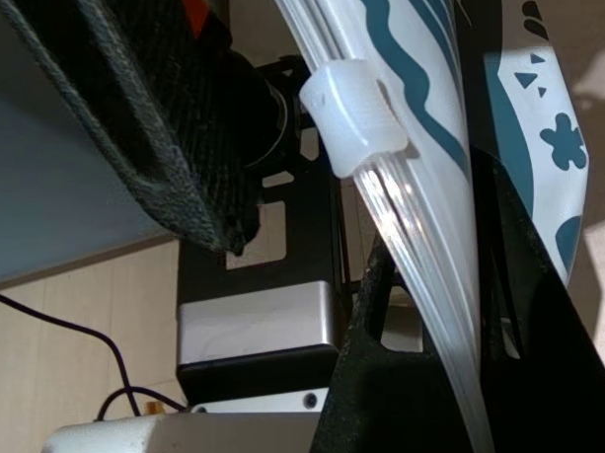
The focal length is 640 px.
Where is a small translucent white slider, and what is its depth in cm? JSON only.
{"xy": [351, 115], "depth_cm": 6.6}
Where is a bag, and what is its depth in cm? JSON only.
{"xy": [411, 52], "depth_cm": 7.7}
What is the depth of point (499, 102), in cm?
13.0
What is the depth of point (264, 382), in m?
0.515
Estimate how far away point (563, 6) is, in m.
0.375
